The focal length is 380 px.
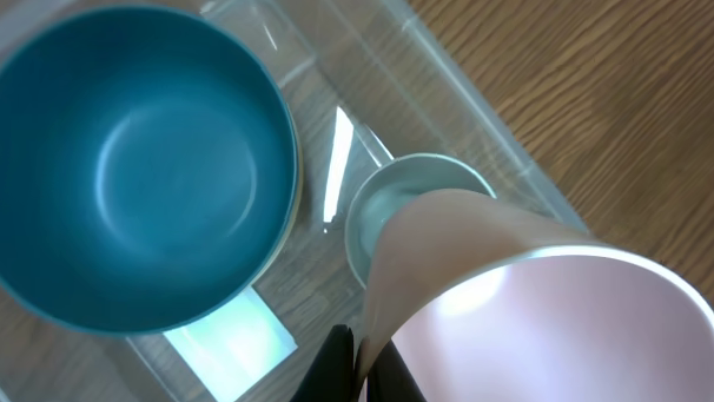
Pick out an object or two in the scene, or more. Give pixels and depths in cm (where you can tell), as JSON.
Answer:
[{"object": "pale blue cup", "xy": [389, 205]}, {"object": "white label", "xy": [230, 340], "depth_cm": 28.2}, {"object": "teal bowl", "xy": [138, 170], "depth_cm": 25.5}]

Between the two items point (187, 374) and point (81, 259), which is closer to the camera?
point (81, 259)

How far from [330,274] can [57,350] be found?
0.211m

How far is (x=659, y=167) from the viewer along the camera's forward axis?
298mm

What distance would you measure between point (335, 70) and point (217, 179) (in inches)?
4.84

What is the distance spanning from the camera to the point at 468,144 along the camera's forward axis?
29.7cm

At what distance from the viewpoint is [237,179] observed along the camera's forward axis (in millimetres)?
262

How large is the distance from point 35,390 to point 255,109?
0.266m

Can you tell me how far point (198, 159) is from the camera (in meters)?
0.260

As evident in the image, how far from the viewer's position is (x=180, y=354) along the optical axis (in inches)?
11.09

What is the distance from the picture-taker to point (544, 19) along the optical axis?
11.95 inches

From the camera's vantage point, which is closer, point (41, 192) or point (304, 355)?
point (41, 192)

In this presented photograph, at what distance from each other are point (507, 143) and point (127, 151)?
272mm

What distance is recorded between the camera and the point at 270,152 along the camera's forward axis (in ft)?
0.824

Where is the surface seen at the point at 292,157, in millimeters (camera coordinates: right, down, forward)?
(-34, -23, 202)

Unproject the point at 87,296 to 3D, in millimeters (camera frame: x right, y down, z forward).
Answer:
(-147, 52, 208)

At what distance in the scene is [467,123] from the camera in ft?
0.977
